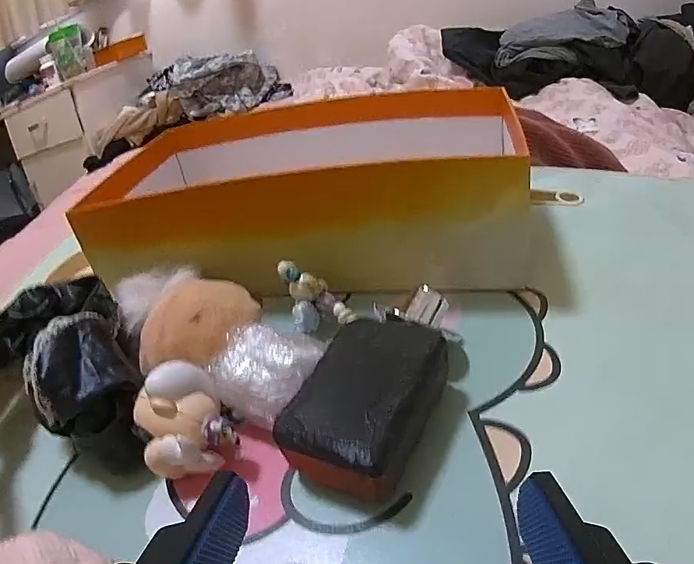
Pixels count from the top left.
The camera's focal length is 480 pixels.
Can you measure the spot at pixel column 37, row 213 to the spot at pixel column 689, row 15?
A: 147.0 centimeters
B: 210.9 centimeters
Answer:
B
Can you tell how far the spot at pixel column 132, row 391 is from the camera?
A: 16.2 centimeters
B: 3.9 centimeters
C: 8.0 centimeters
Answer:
A
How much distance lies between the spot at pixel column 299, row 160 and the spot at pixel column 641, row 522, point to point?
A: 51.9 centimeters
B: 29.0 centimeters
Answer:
B
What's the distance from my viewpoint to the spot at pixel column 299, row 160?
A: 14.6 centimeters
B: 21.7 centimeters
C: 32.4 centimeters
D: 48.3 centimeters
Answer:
C
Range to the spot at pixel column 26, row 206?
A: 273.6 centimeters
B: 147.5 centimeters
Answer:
B
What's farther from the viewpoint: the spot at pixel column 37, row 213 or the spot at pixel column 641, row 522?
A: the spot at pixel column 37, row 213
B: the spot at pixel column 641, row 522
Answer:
A
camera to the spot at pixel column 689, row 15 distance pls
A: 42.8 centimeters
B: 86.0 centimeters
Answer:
B
